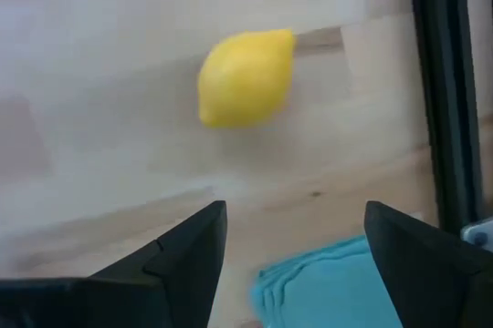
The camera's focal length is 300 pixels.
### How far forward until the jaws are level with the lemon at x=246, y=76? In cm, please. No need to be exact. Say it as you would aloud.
five centimetres

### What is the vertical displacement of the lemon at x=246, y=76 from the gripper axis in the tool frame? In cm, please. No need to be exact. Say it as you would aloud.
up four centimetres

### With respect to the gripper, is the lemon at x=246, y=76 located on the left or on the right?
left

